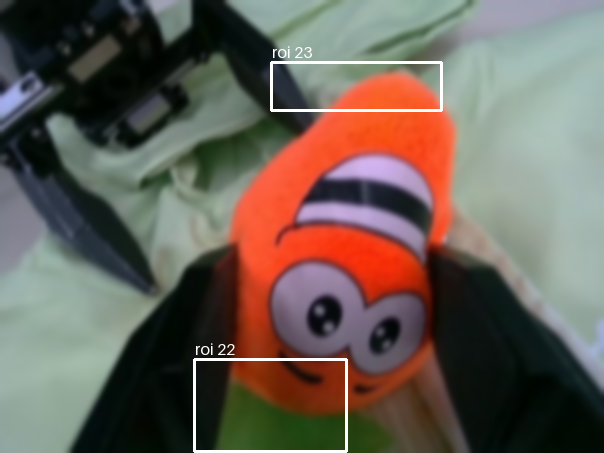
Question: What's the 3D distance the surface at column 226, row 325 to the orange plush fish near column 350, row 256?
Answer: 0.031 metres

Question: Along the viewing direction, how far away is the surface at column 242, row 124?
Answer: 0.160 metres

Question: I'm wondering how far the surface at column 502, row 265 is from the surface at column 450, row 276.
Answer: 0.031 metres

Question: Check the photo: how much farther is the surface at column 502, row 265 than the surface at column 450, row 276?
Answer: 0.021 metres

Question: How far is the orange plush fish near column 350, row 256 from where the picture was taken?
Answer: 0.084 metres

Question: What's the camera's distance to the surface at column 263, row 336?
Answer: 0.086 metres

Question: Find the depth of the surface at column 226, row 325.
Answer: 0.081 metres

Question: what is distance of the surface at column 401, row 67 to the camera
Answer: 0.181 metres

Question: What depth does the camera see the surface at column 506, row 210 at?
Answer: 0.112 metres

